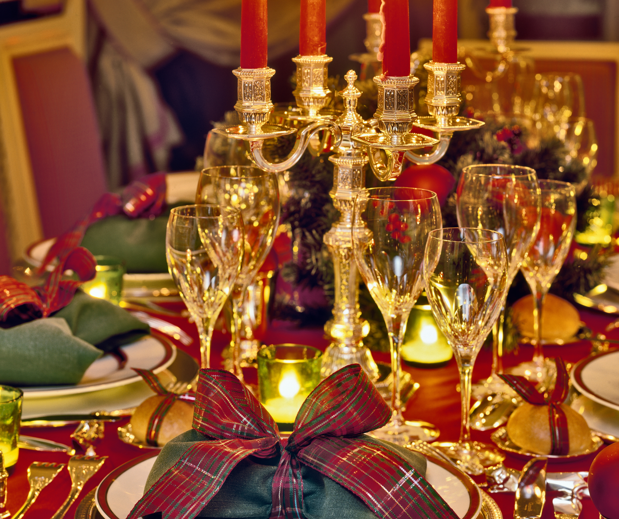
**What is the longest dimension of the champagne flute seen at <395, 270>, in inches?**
7.9 inches

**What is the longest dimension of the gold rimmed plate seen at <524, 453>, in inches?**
3.4 inches

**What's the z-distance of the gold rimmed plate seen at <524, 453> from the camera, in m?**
0.939 meters

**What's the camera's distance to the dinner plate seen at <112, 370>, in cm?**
105.8 centimeters

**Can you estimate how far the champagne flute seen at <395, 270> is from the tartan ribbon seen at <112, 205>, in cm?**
52.3 centimeters

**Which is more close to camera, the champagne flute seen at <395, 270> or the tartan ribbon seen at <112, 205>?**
The champagne flute

